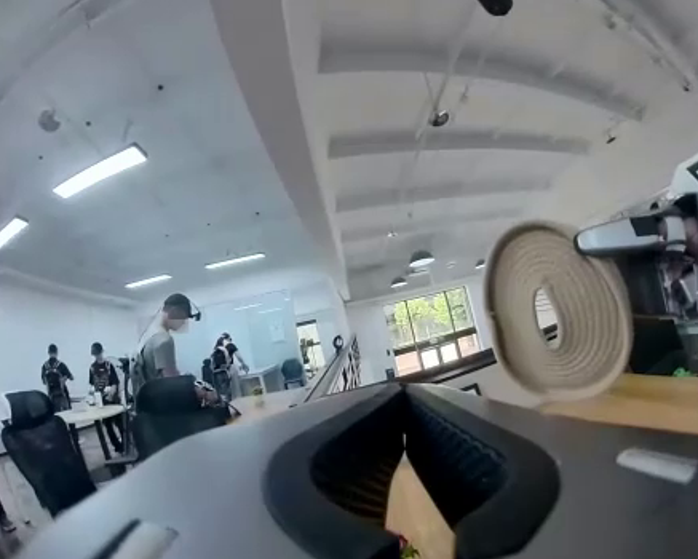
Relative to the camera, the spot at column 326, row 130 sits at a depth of 3.11 m.
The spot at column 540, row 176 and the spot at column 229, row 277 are 8.29 m apart.
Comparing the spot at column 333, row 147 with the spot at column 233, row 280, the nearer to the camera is the spot at column 333, row 147.
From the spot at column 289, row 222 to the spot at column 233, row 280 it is 1.95 m.
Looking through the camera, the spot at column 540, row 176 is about 4.65 m away.
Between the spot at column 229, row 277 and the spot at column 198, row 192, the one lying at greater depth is the spot at column 229, row 277.
